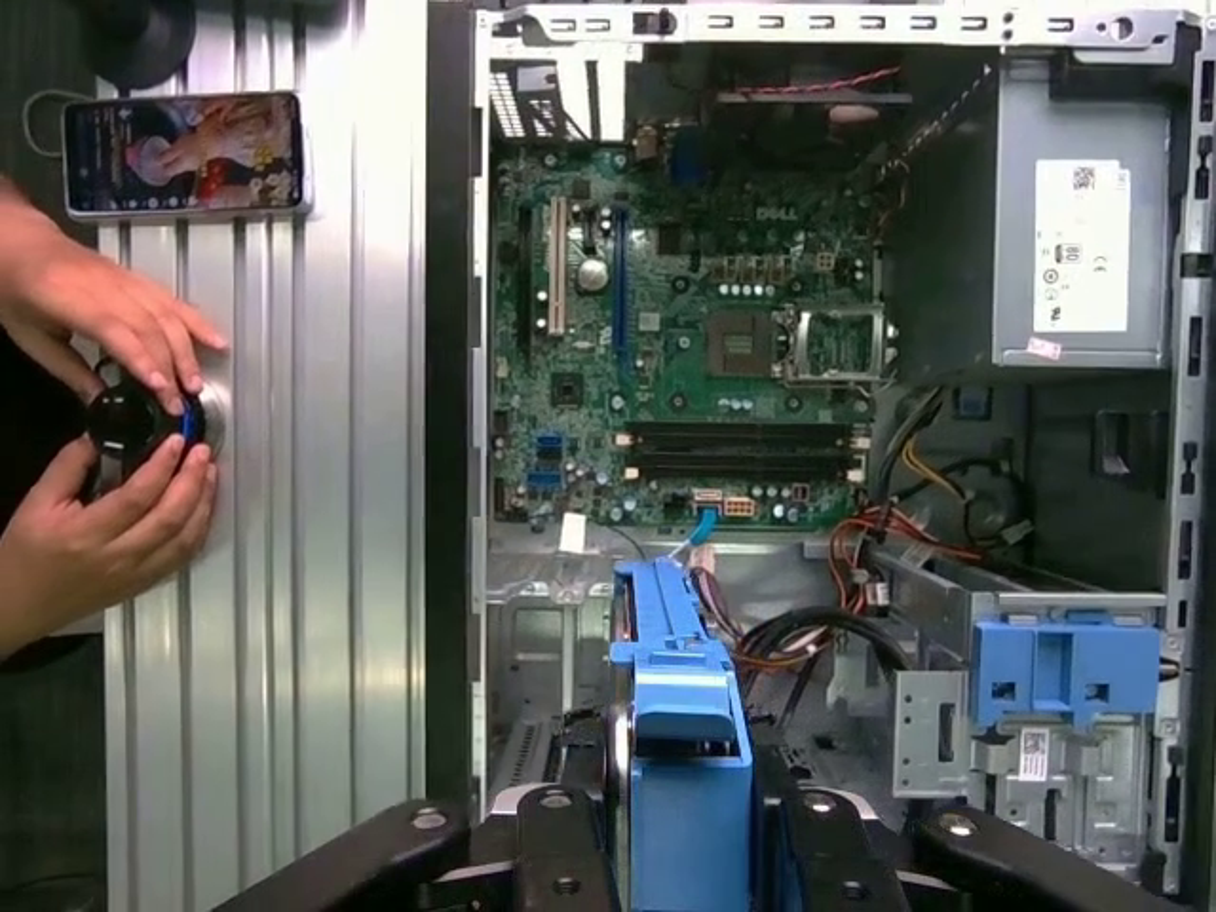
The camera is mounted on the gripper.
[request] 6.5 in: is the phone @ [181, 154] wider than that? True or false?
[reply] false
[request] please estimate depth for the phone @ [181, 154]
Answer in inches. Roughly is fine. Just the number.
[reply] 19
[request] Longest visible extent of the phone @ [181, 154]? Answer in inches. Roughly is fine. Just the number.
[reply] 6
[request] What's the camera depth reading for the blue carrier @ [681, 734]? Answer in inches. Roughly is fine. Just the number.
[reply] 5
